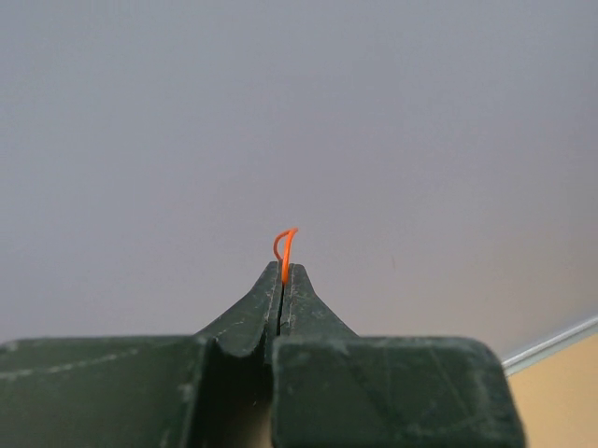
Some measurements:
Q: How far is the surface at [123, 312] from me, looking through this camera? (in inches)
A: 19.5 inches
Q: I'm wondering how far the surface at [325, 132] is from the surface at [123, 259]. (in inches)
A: 12.1 inches
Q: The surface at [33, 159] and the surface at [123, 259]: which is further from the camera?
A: the surface at [123, 259]
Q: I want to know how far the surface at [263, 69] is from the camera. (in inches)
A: 16.7 inches
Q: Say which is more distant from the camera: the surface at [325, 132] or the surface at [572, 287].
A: the surface at [572, 287]
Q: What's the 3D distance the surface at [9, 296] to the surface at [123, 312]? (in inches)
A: 5.2 inches
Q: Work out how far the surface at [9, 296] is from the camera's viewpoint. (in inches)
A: 17.7 inches
